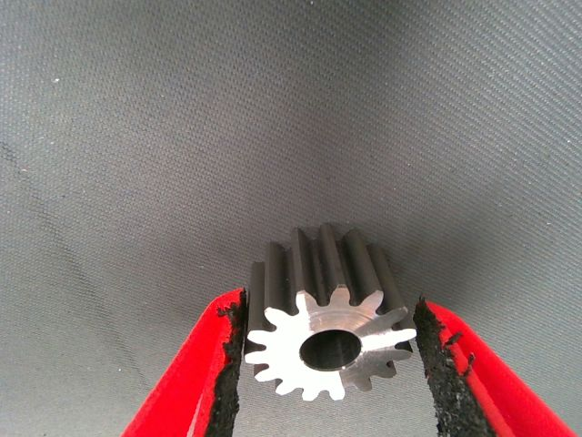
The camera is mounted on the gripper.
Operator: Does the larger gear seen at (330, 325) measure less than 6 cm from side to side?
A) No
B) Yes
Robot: B
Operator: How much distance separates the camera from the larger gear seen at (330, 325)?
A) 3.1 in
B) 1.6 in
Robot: A
